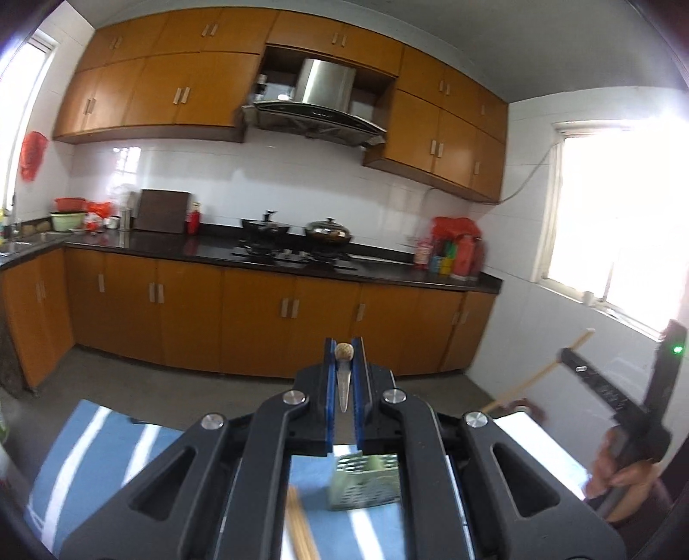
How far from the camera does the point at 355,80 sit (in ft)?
5.00

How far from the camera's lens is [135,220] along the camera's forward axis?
4.637 feet

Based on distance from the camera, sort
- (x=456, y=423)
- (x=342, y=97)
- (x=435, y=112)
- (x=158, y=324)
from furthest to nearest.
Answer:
(x=435, y=112) → (x=342, y=97) → (x=158, y=324) → (x=456, y=423)

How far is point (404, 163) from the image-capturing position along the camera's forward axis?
1570 millimetres

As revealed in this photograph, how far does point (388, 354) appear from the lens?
1697 millimetres

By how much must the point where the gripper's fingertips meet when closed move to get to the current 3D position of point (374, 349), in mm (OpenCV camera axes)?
(199, 401, 1522)

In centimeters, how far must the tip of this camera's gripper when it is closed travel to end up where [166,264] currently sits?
137.8

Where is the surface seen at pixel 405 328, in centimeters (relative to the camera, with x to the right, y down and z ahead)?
(39.6, 30.9, 166.8)

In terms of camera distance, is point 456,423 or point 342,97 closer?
point 456,423

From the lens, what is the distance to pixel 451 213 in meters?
2.17

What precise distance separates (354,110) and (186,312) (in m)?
1.81

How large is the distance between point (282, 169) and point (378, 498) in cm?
186.4

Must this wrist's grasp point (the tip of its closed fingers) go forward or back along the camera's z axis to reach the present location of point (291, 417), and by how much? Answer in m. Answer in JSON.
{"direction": "back", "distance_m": 0.061}

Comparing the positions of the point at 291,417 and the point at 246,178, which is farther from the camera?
the point at 246,178

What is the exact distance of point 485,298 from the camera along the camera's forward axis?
1807mm

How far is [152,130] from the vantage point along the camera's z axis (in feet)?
3.79

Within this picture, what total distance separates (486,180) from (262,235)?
1.71 meters

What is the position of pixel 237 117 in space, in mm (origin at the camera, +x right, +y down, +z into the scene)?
(-608, -935, 1213)

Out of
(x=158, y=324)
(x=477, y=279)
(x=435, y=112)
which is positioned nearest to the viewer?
(x=158, y=324)

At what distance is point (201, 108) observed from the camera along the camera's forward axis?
1124 mm

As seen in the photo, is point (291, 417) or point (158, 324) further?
point (158, 324)

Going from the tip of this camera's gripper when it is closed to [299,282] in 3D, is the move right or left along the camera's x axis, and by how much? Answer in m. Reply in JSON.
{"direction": "left", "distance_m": 0.236}

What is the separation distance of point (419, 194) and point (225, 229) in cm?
153.2

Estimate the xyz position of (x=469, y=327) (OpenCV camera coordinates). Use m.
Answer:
(0.951, 0.349, 1.832)

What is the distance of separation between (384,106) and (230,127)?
1035mm

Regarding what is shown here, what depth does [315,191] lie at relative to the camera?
5.970 ft

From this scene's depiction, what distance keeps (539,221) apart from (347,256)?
1467mm
